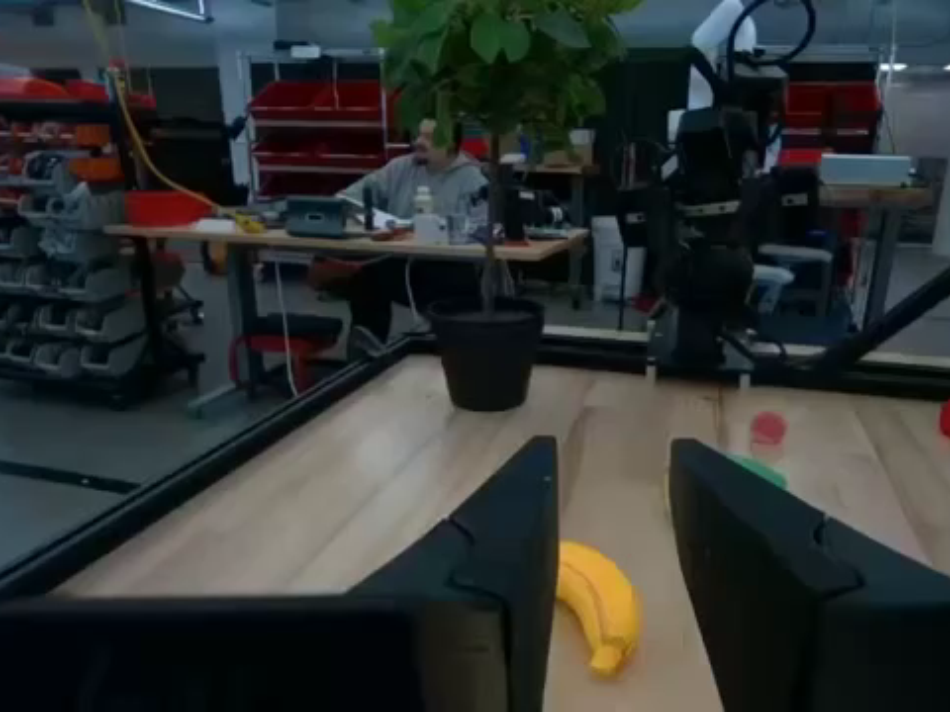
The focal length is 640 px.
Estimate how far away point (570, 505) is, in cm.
48.5
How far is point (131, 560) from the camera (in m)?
0.40
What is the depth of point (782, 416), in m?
0.66
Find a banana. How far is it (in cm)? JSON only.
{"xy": [594, 606], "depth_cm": 33.8}
